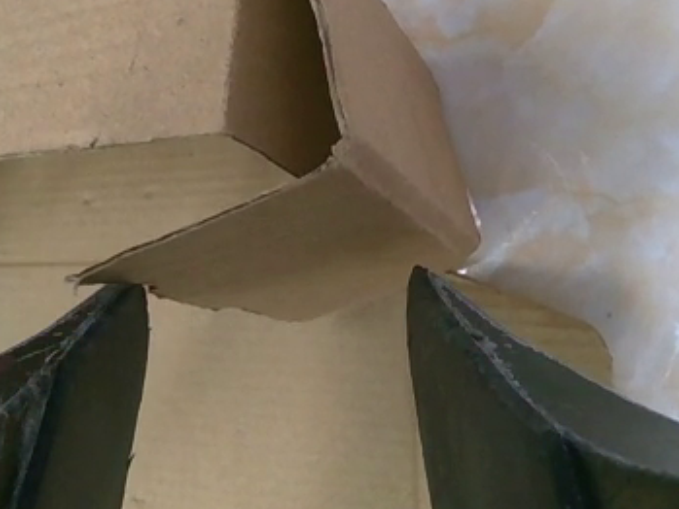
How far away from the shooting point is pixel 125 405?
12.7 cm

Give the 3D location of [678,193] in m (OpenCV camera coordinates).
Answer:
(0.076, -0.014, 0.175)

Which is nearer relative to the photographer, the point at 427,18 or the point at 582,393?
the point at 582,393

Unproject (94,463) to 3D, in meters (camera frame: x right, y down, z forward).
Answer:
(-0.034, 0.029, 0.108)

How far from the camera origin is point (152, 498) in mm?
222

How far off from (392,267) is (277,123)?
58 millimetres

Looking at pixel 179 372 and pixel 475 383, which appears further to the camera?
pixel 179 372

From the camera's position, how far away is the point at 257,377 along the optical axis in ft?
0.690

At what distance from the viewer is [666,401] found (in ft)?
0.582

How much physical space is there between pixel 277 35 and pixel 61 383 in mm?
59

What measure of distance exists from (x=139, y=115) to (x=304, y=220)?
0.103ft

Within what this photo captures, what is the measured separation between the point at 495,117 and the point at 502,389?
0.110 meters

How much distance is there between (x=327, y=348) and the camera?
0.669 feet

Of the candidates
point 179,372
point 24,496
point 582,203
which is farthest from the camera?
point 179,372

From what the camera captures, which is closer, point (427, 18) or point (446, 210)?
point (446, 210)

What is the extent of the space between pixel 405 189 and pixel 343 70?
0.085 ft

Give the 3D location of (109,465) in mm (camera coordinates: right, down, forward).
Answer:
(-35, 32, 117)

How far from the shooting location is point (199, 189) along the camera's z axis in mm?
217

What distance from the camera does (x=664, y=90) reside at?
0.175 meters

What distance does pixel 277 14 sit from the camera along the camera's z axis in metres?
0.115

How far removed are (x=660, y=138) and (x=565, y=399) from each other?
4.19 inches

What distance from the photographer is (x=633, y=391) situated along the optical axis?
18.0 cm

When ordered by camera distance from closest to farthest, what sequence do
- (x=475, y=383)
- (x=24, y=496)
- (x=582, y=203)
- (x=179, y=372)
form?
(x=24, y=496) < (x=475, y=383) < (x=582, y=203) < (x=179, y=372)
